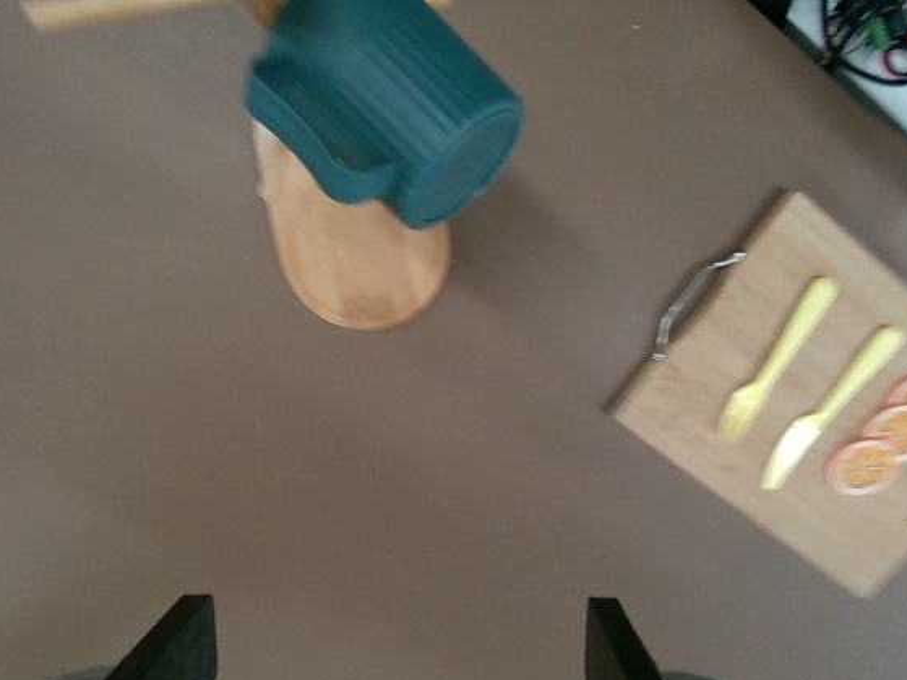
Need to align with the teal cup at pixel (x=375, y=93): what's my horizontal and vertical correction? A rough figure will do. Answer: 2 centimeters to the left and 18 centimeters up, roughly.
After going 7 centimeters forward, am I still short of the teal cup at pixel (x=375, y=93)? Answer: Yes
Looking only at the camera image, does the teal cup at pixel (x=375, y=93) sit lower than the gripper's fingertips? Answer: No.
